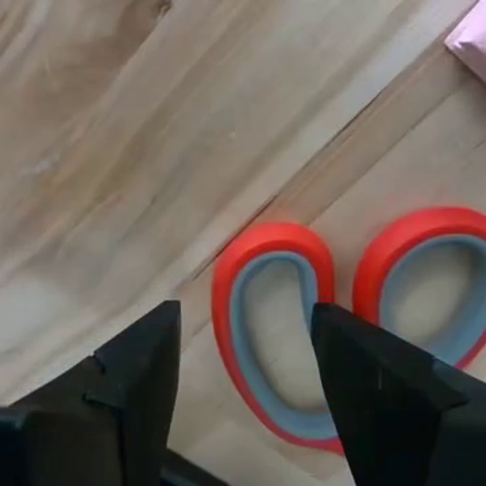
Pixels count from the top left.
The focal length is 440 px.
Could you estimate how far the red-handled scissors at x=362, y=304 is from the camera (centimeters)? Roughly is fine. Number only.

11

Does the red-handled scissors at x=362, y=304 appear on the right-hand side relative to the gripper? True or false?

True.

